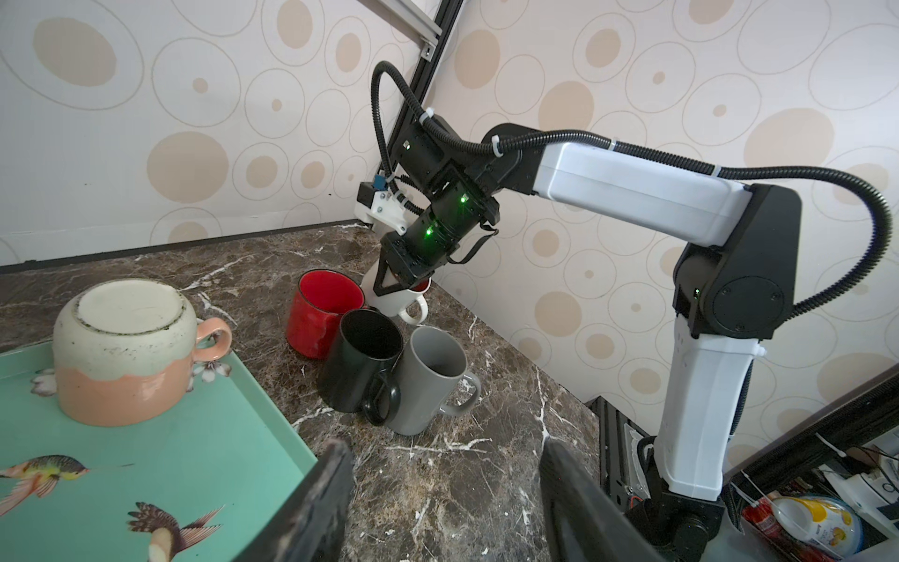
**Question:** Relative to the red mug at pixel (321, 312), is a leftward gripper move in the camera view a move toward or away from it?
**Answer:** toward

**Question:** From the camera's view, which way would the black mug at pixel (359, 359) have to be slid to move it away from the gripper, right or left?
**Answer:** left

